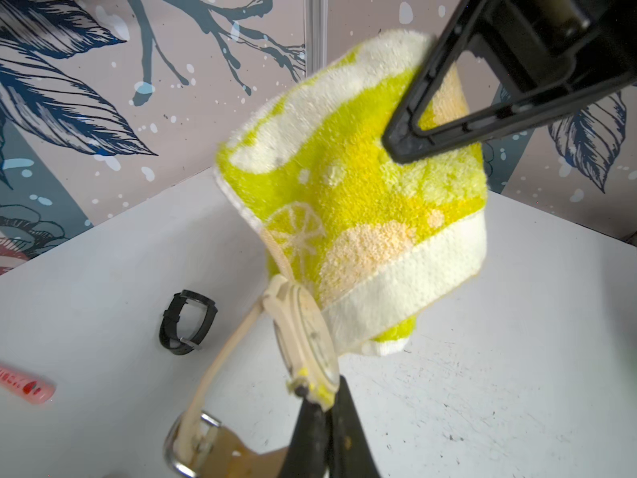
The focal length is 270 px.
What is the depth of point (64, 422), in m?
0.253
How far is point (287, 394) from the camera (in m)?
0.275
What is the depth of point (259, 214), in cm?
14.3
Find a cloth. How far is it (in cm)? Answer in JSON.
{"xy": [368, 227], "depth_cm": 11.0}
